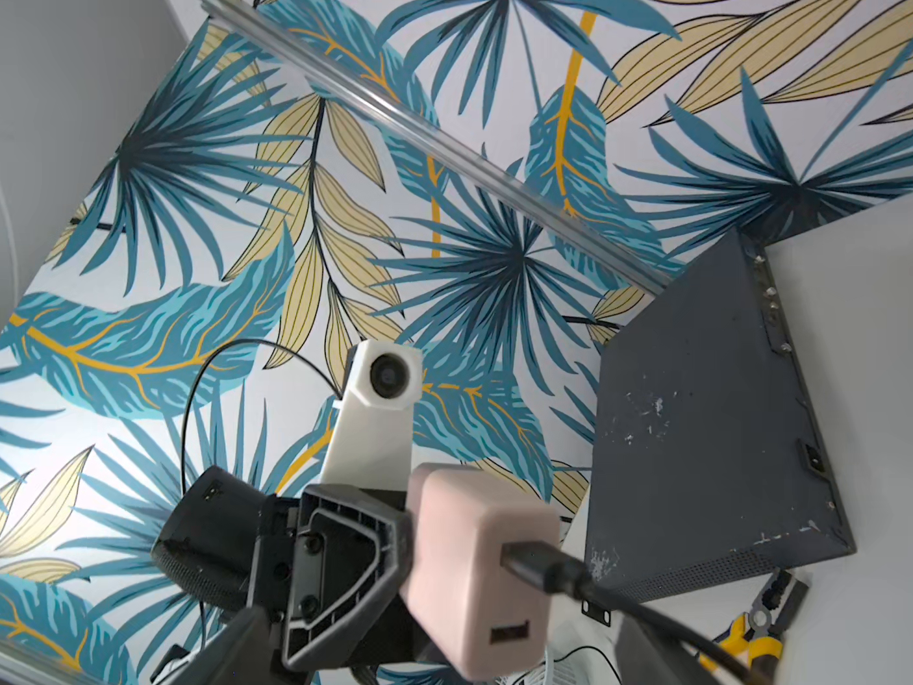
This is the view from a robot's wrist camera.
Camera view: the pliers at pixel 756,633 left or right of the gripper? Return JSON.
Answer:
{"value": "right"}
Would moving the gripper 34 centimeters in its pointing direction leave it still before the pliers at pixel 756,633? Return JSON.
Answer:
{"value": false}
